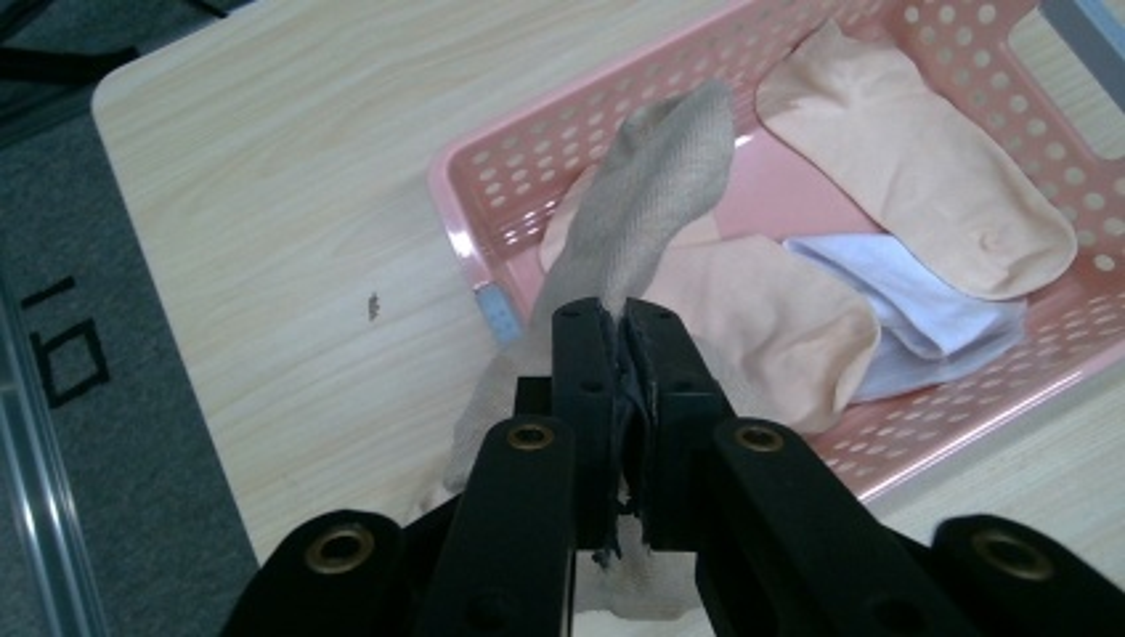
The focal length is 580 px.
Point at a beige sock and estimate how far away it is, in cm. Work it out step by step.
Location: (850, 107)
Endpoints: (791, 53), (1052, 278)
Size in the image = √((1052 − 791)² + (278 − 53)²) = 345 px
Physical size ≈ 18.0 cm
Depth = focal length × physical size / size in the image = 580 × 18.0 / 345 = 30.3 cm
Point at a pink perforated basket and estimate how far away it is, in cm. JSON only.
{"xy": [502, 176], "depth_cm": 28.9}
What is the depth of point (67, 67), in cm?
103.0
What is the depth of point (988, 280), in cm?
30.3
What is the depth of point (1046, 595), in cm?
5.1
